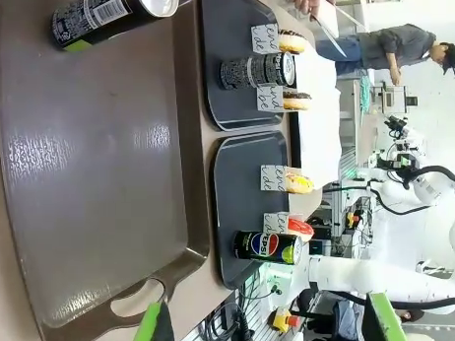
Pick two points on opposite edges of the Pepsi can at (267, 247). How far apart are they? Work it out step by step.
Physical span ~ 4.9 cm
Edge pixels: (266, 261), (268, 234)
Span in the image = sqrt((268 - 266)**2 + (261 - 234)**2) = 27 px
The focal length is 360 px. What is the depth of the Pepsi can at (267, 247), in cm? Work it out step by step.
Distance from the camera = focal length * physical span / span in the image = 360 * 4.9 / 27 = 65.3 cm
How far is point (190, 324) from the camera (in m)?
0.505
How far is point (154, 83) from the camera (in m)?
0.416
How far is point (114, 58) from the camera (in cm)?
35.3
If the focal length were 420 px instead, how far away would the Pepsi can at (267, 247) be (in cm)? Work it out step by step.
Distance from the camera = focal length * physical span / span in the image = 420 * 4.9 / 27 = 76.2 cm
